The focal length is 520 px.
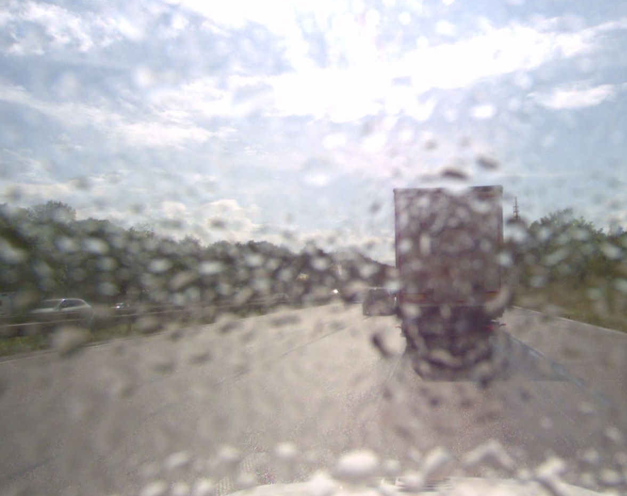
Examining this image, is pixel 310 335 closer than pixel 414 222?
No

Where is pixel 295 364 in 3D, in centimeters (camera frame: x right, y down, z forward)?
(-28, 230, 1046)

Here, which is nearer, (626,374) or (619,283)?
(626,374)

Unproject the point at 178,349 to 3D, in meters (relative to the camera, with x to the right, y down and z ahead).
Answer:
(-3.26, 2.56, 13.75)

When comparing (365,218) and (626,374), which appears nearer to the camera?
(626,374)

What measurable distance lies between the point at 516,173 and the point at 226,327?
44.5 ft

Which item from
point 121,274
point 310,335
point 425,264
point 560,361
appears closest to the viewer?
point 560,361

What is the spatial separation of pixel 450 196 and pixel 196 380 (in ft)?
22.2

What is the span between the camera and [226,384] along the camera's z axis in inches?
332

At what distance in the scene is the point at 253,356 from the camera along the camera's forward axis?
11970 millimetres

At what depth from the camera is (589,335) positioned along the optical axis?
13539mm

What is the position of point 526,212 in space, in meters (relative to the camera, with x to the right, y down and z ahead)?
(4.94, -0.82, 11.30)

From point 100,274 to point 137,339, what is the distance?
198 ft

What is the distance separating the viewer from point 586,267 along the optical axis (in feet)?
146

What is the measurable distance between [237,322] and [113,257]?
52.9 meters

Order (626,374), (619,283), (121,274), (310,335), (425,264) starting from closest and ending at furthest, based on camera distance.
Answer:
(626,374)
(425,264)
(310,335)
(619,283)
(121,274)

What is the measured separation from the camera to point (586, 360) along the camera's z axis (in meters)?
9.35

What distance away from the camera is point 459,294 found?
1182 centimetres

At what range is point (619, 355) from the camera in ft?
31.9

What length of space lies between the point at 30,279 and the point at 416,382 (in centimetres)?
5528

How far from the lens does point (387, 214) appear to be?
1226 centimetres

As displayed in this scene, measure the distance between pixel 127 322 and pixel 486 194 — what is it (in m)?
13.3

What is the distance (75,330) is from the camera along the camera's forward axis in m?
16.6
